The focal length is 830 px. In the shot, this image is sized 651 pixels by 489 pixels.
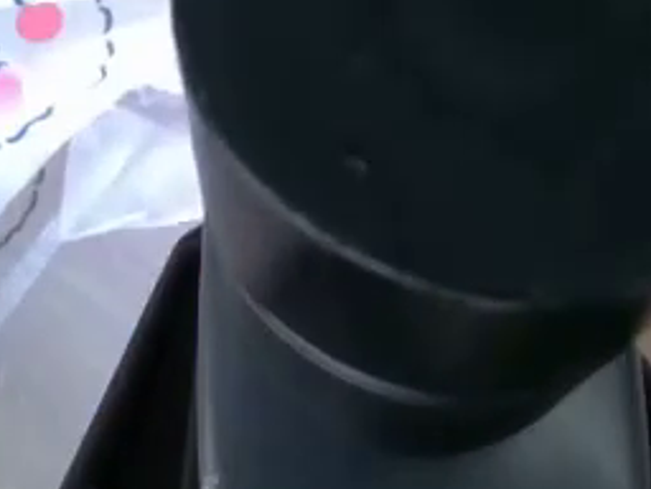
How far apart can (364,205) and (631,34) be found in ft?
0.057

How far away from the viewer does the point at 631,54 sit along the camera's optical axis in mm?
46

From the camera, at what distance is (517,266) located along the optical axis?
0.042 metres

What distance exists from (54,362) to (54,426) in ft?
0.075

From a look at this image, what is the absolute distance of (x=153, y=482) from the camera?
0.276 feet

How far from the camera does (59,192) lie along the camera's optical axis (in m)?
0.312

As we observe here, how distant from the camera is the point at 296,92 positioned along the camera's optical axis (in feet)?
0.145

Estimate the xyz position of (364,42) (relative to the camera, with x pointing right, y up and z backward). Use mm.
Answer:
(2, 11, -45)

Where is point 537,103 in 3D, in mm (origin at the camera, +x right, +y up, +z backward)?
(11, 7, -45)

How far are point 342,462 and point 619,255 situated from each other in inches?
1.31

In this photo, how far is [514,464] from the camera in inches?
2.71

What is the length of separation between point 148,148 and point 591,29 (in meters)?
0.288

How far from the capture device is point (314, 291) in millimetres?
48

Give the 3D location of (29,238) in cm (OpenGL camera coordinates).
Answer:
(-11.1, 0.2, -30.3)

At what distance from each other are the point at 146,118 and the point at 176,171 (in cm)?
2.5

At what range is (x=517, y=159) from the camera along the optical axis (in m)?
0.044

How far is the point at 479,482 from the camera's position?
0.068 meters
